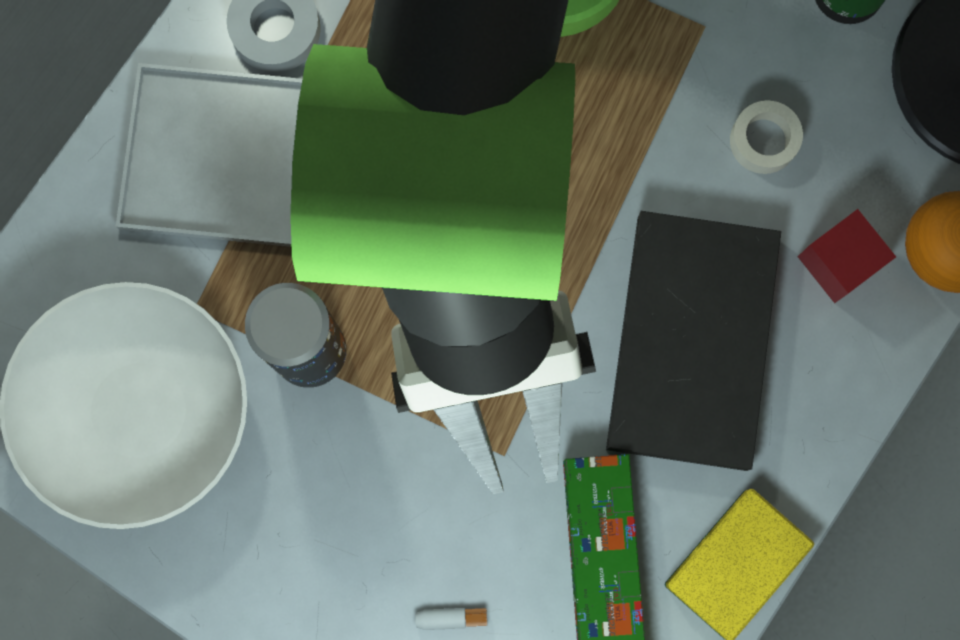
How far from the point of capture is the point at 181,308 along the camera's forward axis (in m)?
1.07

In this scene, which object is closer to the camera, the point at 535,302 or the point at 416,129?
the point at 416,129

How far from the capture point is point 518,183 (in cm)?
51.2

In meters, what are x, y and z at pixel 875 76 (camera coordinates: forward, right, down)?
(1.128, 0.288, -0.178)

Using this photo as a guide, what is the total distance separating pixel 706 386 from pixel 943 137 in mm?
251

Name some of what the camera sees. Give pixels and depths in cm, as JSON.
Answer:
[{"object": "box", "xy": [694, 341], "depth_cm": 107.4}, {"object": "sponge", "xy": [739, 564], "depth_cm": 105.1}]

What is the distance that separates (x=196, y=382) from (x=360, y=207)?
601 millimetres

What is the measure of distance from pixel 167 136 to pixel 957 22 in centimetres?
57.7

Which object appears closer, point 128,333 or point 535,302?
point 535,302

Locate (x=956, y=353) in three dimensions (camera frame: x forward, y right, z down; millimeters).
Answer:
(1751, 539, 38)

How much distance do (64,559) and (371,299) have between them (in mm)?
778

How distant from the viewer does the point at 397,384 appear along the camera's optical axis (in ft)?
2.25

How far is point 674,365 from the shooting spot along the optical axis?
107.1 centimetres

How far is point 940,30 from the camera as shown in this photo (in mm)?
1118

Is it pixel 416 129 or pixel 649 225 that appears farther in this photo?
pixel 649 225

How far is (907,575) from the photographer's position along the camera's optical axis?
1.71 meters

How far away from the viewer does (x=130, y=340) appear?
1092 millimetres

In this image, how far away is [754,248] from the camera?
3.555 ft
